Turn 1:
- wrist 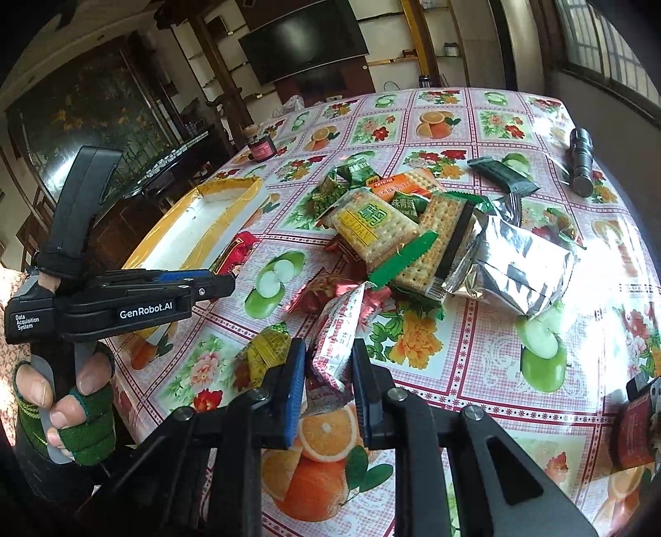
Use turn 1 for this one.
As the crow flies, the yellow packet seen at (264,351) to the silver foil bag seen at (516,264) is 18.2 centimetres.
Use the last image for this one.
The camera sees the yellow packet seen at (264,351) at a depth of 16.5 centimetres.
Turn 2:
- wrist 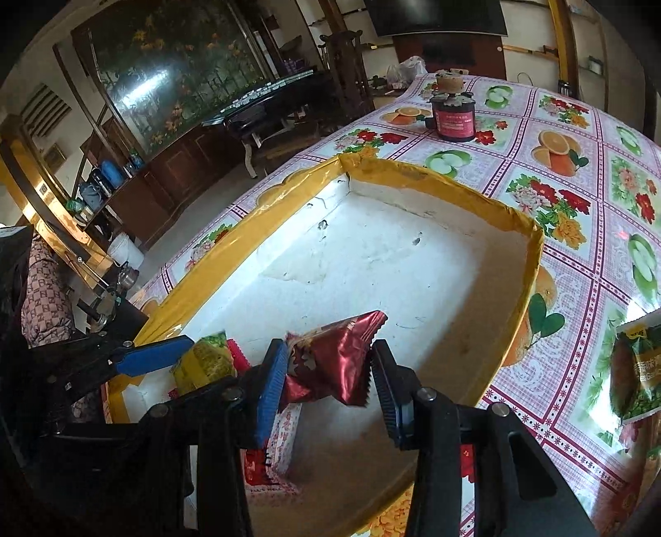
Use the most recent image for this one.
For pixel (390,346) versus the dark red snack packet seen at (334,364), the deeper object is pixel (390,346).
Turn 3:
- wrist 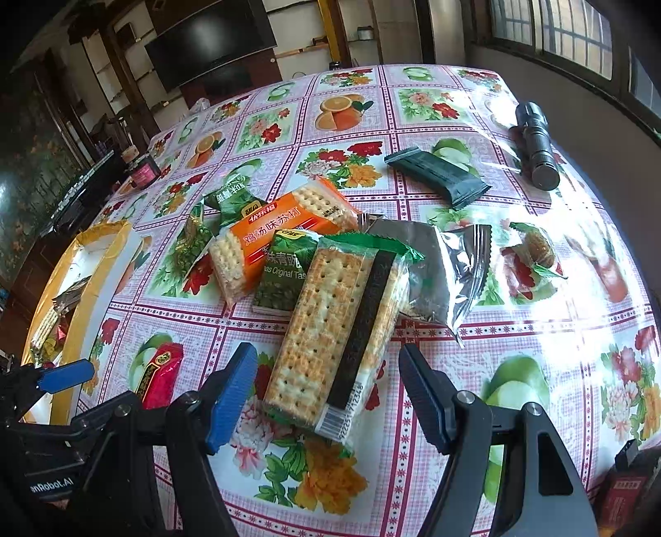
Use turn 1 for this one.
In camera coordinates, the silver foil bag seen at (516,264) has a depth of 13.7 centimetres.
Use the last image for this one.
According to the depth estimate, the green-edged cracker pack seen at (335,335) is 11.2 centimetres from the camera.
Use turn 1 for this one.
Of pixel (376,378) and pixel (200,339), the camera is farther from pixel (200,339).
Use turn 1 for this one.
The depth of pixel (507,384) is 12.2 centimetres.
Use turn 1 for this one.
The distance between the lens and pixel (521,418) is 10.4 centimetres.
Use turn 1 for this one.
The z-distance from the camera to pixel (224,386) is 18.8 centimetres.
